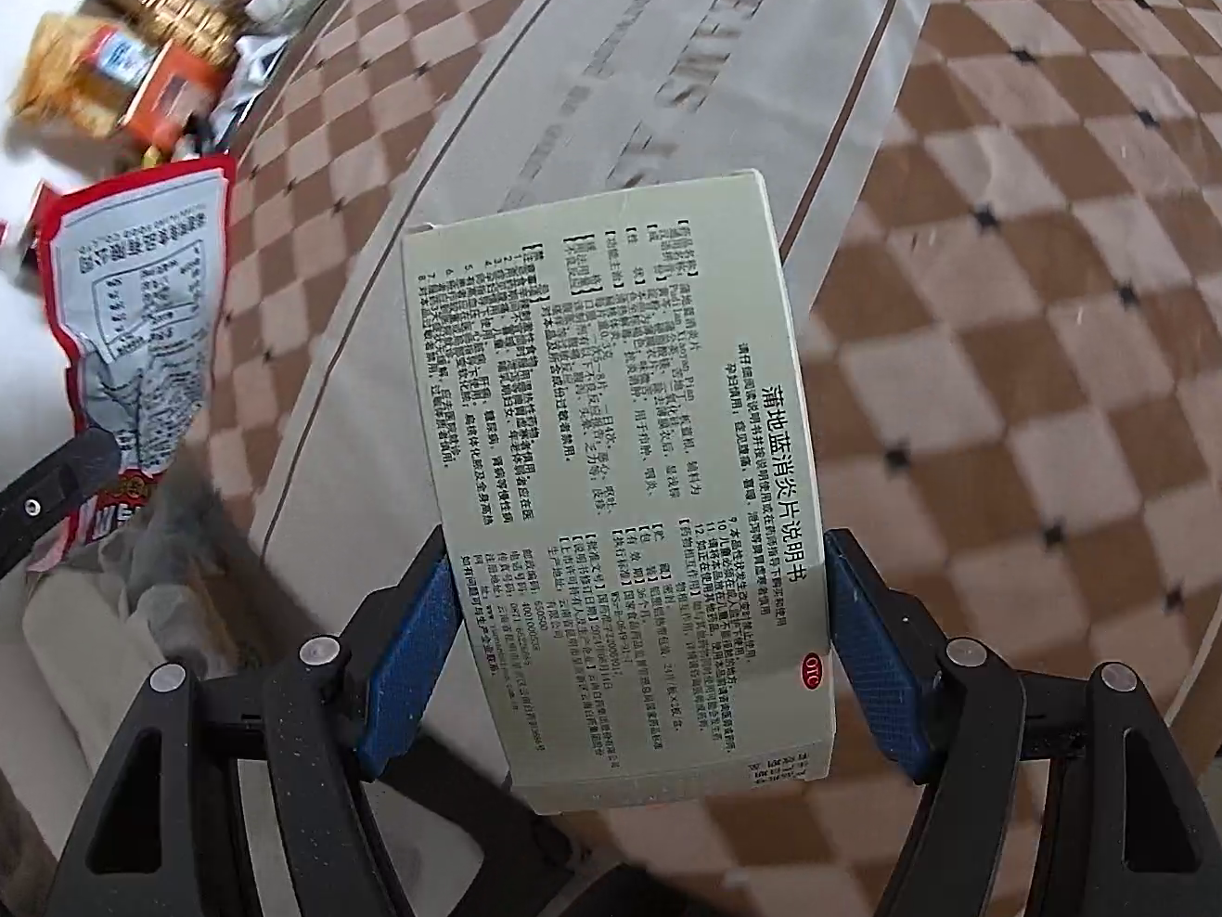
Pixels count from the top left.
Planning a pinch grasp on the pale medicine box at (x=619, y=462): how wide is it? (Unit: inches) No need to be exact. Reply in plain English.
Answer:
That'd be about 3 inches.
